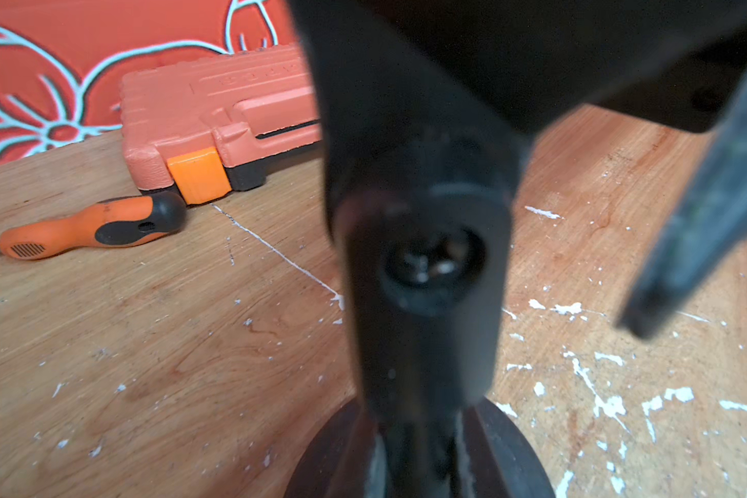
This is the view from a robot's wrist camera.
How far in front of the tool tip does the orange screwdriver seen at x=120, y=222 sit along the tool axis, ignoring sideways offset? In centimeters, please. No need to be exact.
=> 15
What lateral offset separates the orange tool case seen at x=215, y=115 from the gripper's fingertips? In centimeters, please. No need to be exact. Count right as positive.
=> -17
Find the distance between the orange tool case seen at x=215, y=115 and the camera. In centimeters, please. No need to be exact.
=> 29
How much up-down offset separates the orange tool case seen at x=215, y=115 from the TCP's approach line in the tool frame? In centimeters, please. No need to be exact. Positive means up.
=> 2
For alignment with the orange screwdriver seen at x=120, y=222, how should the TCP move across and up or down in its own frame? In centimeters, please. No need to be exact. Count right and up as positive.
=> [-21, -3]
